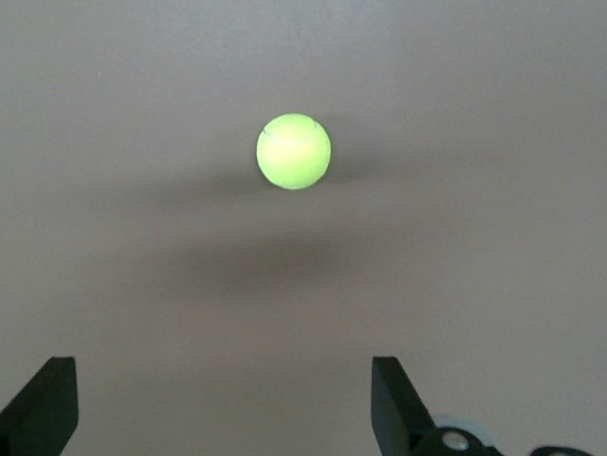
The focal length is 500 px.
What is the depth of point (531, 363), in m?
0.501
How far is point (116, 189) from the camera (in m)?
0.477
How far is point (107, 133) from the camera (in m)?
0.467
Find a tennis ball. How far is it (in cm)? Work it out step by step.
Position in the image: (295, 145)
Opposite edges: (293, 114), (293, 189)
Apparent size = 189 - 114 = 75 px
Physical size ≈ 6.7 cm
Depth = focal length · physical size / apparent size = 500 · 6.7 / 75 = 44.7 cm
